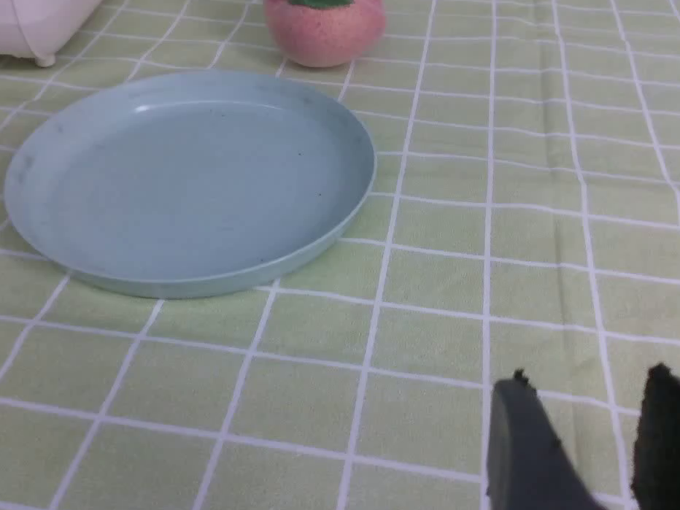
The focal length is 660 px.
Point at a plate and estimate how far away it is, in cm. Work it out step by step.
Location: (187, 184)
Edges: (5, 203), (376, 166)
Size in the image = sqrt((376 - 5)^2 + (203 - 166)^2) = 373 px
Real size ≈ 18.1 cm
Distance = focal length * real size / size in the image = 660 * 18.1 / 373 = 32.0 cm
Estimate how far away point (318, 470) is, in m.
0.234
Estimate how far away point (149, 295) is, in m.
0.295
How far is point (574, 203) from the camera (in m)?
0.343
